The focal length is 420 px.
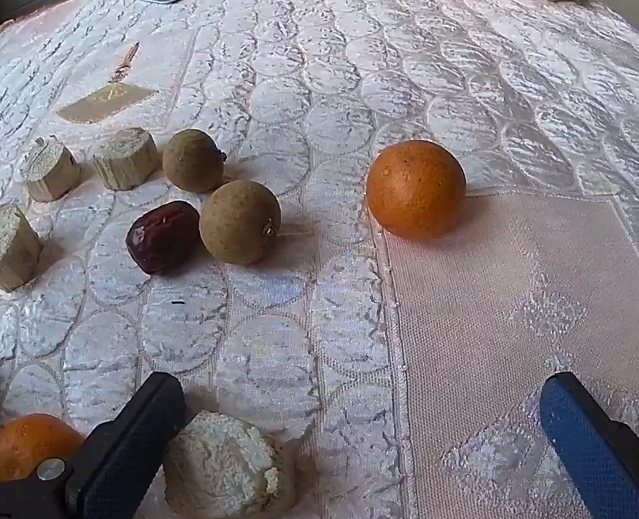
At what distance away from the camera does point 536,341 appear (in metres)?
0.114

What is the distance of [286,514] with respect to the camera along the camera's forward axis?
9.3 centimetres

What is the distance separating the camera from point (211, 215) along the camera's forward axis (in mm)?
127

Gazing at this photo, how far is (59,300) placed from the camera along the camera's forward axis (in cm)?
13.7

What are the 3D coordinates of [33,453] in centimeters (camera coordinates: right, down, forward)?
(-7.5, 4.9, 8.1)

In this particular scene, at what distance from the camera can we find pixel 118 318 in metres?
0.131

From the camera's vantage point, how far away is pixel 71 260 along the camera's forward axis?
0.148m

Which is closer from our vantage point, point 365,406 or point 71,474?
point 71,474

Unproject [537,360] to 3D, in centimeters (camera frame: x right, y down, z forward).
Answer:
(6.4, 3.0, 11.0)

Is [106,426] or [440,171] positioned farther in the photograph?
[440,171]

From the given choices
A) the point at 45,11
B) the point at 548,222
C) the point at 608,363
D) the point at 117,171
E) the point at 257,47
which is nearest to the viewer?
the point at 608,363

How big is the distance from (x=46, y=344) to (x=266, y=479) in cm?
9.8

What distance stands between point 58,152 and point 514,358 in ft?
0.665

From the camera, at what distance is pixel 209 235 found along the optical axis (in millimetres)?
128

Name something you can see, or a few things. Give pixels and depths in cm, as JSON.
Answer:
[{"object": "pale cut chunk", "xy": [228, 471], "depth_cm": 8.7}]

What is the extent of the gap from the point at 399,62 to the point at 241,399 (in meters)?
0.194

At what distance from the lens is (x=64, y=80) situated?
0.251 m

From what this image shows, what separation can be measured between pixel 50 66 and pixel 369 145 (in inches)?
11.66
